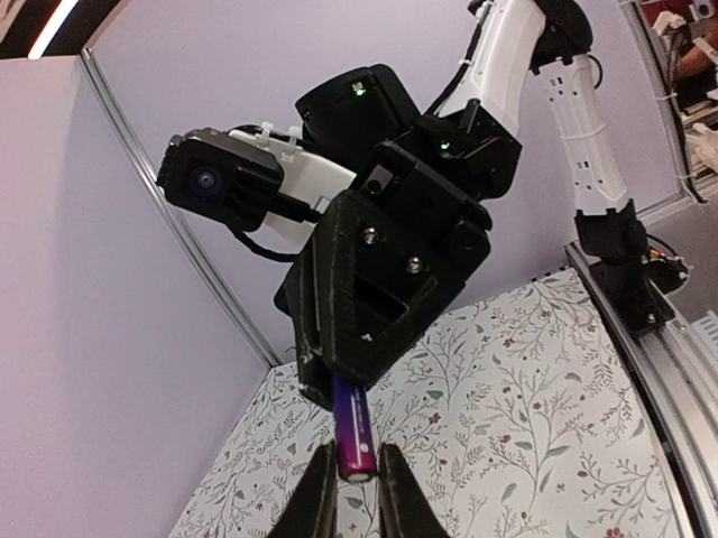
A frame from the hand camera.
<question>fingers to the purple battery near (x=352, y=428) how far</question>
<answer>About 1.0 centimetres</answer>
